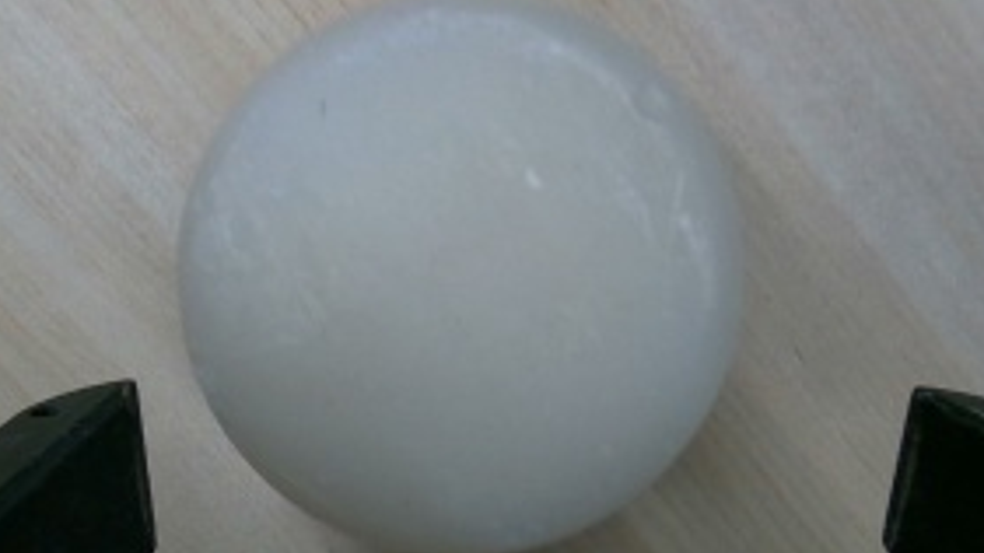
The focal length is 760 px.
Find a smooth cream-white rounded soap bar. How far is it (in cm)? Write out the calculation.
Location: (460, 250)
Edge pixels: (183, 274), (740, 274)
Apparent size = 740 - 183 = 557 px
True size ~ 6.1 cm
Distance = focal length * true size / apparent size = 760 * 6.1 / 557 = 8.3 cm
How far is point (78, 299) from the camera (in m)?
0.12
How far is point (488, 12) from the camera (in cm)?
7.9
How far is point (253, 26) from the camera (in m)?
0.11
